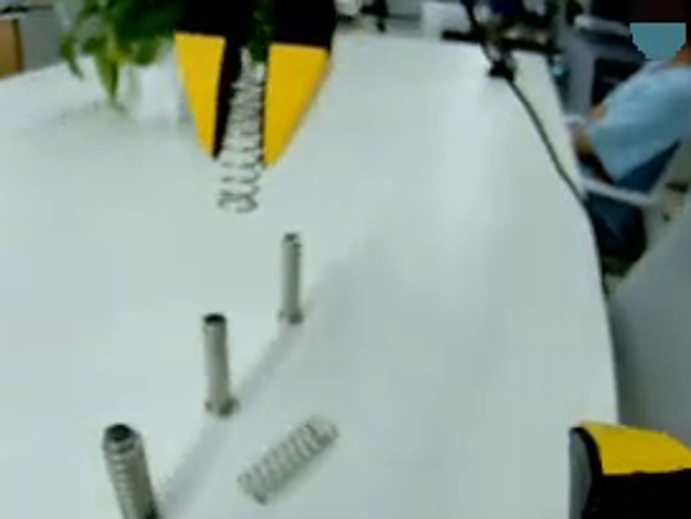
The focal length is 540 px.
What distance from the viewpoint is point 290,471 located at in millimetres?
239

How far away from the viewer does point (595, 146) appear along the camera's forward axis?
1.094m

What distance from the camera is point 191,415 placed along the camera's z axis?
26.2 cm

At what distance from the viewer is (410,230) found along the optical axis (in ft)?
1.532

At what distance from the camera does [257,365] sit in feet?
0.993

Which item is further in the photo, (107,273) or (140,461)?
(107,273)

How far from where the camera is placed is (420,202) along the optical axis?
1.717ft

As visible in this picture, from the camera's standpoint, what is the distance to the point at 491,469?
0.246 metres

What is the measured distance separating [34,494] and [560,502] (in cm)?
24.3

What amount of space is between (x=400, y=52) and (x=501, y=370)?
1306mm

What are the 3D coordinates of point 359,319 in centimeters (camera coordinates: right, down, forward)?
(1.0, 3.9, 35.0)

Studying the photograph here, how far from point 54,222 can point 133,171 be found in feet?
0.448

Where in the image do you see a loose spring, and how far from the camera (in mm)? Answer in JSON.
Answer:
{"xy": [290, 459], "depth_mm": 245}

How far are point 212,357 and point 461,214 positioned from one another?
0.320 m

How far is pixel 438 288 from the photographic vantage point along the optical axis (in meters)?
0.388

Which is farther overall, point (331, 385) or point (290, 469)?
point (331, 385)

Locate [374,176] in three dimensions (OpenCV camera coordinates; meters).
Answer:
(0.032, -0.088, 0.574)

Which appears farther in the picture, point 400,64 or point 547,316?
point 400,64
